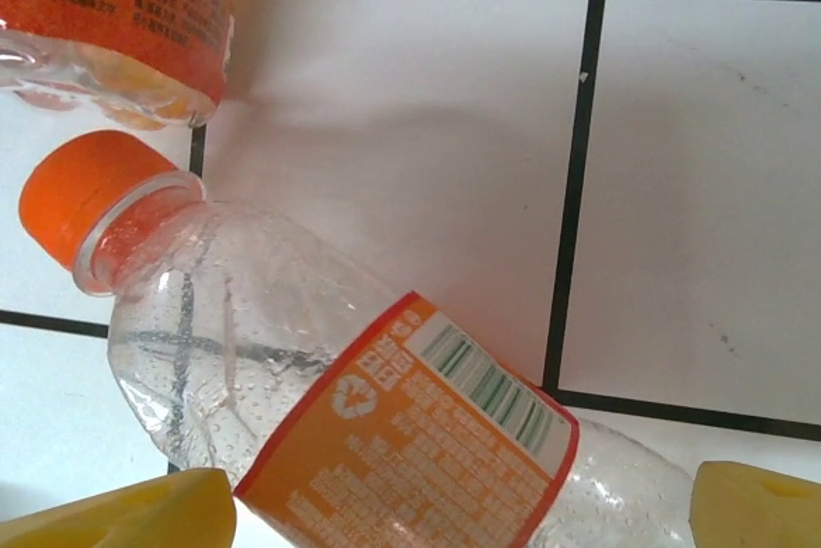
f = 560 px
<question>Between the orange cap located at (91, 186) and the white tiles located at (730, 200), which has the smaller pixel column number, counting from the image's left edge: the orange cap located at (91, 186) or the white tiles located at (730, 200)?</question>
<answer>the orange cap</answer>
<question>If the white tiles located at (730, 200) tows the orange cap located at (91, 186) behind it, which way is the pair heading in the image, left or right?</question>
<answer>right</answer>
